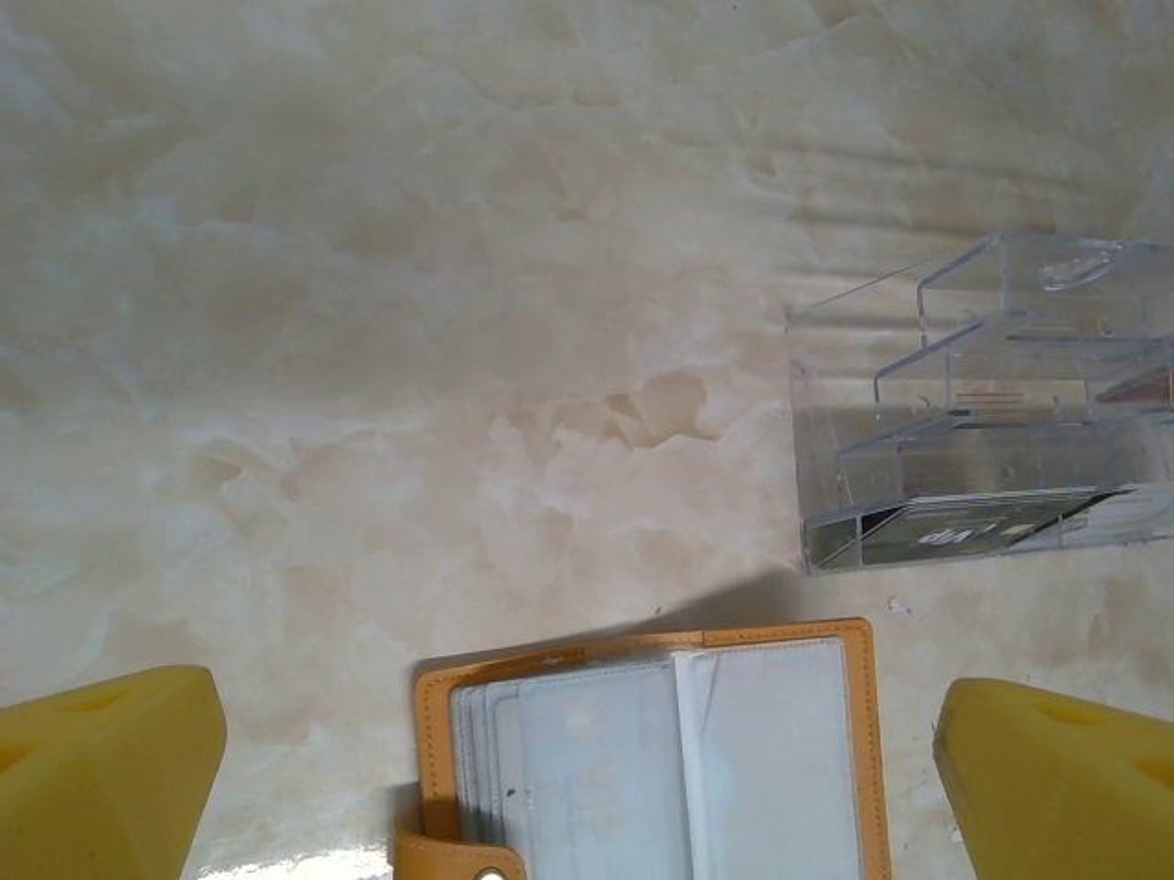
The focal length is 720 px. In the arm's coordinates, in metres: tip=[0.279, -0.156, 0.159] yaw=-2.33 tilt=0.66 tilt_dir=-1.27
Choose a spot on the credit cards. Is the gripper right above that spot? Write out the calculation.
Credit cards: pixel (578, 770)
Spot straight below the gripper: (417, 598)
Gap right in the picture ≈ 0.052 m
Gap up in the picture ≈ -0.056 m
Picture right, in the arm's axes = (cos(yaw), sin(yaw)) = (cos(-2.33), sin(-2.33)) = (-0.688, -0.725)
Picture up, in the arm's axes = (-sin(yaw), cos(yaw)) = (0.725, -0.688)
Move = gap right * picture right + gap up * picture up = 0.052 * (-0.688, -0.725) + (-0.056) * (0.725, -0.688) = (-0.076, 0.001) m
Target = tip + move = (0.279, -0.156) + (-0.076, 0.001) = (0.203, -0.155) m
Length of the move = sqrt((-0.076)^2 + 0.001^2) = 0.076 m
Lined up (within 0.02 m)? 0.076 >= 0.02, so no
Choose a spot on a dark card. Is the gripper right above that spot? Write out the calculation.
Dark card: pixel (954, 532)
Spot straight below the gripper: (417, 598)
Gap right in the picture ≈ 0.187 m
Gap up in the picture ≈ 0.021 m
Picture right, in the arm's axes = (cos(yaw), sin(yaw)) = (cos(-2.33), sin(-2.33)) = (-0.688, -0.725)
Picture up, in the arm's axes = (-sin(yaw), cos(yaw)) = (0.725, -0.688)
Move = gap right * picture right + gap up * picture up = 0.187 * (-0.688, -0.725) + 0.021 * (0.725, -0.688) = (-0.113, -0.150) m
Target = tip + move = (0.279, -0.156) + (-0.113, -0.150) = (0.166, -0.306) m
Length of the move = sqrt((-0.113)^2 + (-0.150)^2) = 0.188 m
Lined up (within 0.02 m)? 0.188 >= 0.02, so no
